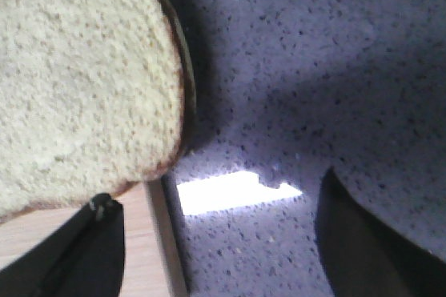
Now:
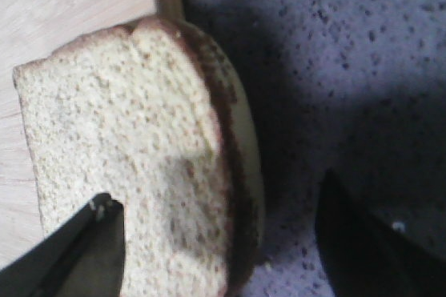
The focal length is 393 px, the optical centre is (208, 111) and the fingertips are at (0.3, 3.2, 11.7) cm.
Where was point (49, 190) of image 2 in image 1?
out of view
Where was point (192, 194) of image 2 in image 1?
[148, 82]
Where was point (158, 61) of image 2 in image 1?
out of view
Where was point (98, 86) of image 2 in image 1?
[46, 19]
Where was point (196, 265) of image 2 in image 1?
[154, 135]
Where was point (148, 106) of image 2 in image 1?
[104, 25]
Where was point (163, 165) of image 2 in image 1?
[119, 68]
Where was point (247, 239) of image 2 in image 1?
[190, 110]
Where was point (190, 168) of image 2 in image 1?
[145, 64]
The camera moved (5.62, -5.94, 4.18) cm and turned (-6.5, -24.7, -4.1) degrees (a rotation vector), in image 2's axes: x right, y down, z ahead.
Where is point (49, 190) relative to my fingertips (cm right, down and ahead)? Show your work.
In image 1: out of view, so can't triangulate
Estimated depth ≈ 20.6 cm
Right of the camera = (x - centre x) * depth / focal length = (49 - 208) * 20.6 / 393 = -8.3 cm
Down from the camera = (y - centre y) * depth / focal length = (190 - 111) * 20.6 / 393 = 4.1 cm
From the fingertips = (right, down, depth) - fingertips = (-8.3, 4.1, 20.6) - (0.3, 3.2, 11.7) = (-8.6, 0.9, 8.9) cm
Is that point where the fingertips would close? no
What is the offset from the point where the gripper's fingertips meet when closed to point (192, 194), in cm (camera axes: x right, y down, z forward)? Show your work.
In image 1: (148, 82)
Lens distortion: small
With the camera's turn undone = (148, 82) rotated by (6.5, 24.7, 4.1) degrees = (325, 36)
Disparity in y = 36 - 194 = -158 px
Pixels from centre = 36 - 111 = -75 px
Depth = (focal length * move down - pixels from centre * move ahead) / disparity = (393 * (-5.94) - (-75) * 4.18) / (-158) = (-2334.42 - (-313.5)) / (-158) = -2020.92 / (-158) = 12.8 cm
Right of the camera = (x - centre x) * depth / focal length = (192 - 208) * 12.8 / 393 = -0.5 cm
Down from the camera = (y - centre y) * depth / focal length = (194 - 111) * 12.8 / 393 = 2.7 cm
From the fingertips = (right, down, depth) - fingertips = (-0.5, 2.7, 12.8) - (0.3, 3.2, 11.7) = (-0.8, -0.5, 1.1) cm
Is that point where the fingertips would close? maybe
